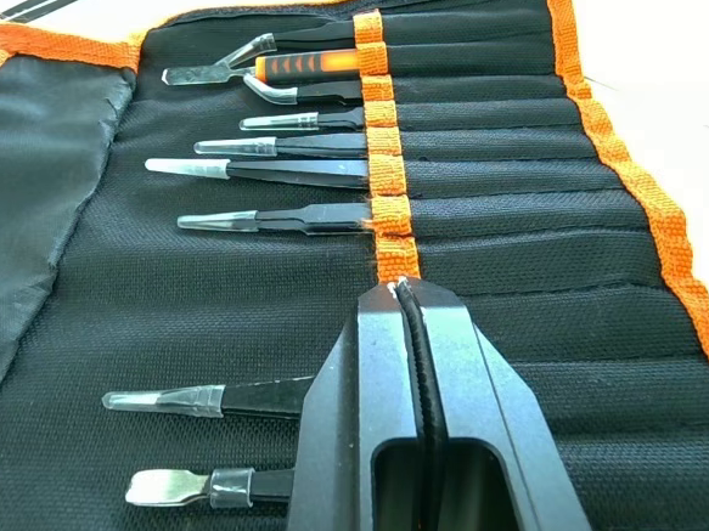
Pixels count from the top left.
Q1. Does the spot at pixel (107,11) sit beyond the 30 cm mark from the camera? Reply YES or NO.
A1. NO.

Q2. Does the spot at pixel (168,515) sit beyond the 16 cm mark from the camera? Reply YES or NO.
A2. NO.

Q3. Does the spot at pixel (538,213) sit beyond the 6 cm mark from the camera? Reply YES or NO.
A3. YES.

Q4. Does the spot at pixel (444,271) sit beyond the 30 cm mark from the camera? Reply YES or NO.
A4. NO.

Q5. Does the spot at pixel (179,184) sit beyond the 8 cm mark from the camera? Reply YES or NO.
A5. YES.

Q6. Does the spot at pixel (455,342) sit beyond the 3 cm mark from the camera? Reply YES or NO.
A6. YES.

